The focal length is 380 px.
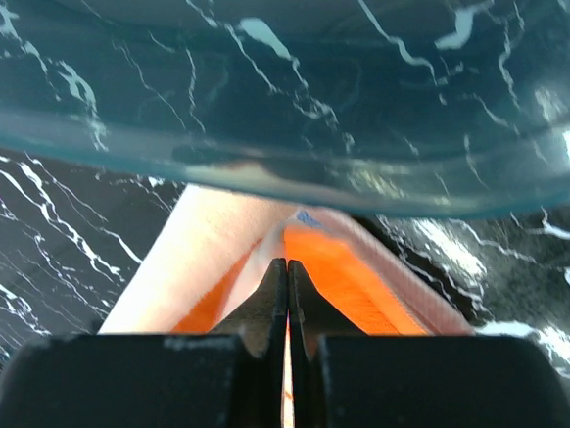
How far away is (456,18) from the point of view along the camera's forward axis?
134 mm

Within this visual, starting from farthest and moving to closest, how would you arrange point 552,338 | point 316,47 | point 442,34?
1. point 552,338
2. point 316,47
3. point 442,34

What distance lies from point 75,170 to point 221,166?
0.125m

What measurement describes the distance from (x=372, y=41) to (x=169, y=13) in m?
0.094

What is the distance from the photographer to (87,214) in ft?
0.946

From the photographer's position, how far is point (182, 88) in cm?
19.5

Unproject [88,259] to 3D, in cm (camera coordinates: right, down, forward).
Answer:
(-16.5, 3.8, 32.3)

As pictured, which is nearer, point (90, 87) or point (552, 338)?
point (552, 338)

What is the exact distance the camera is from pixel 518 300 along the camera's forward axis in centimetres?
18.5

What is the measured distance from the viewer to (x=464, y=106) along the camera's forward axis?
148mm

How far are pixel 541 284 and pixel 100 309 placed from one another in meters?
0.357

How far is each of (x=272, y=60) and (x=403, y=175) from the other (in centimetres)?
7.8

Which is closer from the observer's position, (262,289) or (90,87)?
(262,289)

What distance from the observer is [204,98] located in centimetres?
19.4

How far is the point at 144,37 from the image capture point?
188 mm

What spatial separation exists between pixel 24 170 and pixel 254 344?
29.6 centimetres

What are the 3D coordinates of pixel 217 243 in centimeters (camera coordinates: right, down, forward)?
(-4.3, 1.9, 24.5)

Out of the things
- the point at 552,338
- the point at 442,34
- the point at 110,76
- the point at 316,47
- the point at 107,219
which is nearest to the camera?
the point at 442,34

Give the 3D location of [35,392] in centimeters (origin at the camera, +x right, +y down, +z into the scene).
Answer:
(-2.1, 1.5, 3.1)

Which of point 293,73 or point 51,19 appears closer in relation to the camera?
point 293,73

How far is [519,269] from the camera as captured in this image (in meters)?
0.176

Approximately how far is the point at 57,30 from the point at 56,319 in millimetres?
328

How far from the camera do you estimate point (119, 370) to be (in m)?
0.033
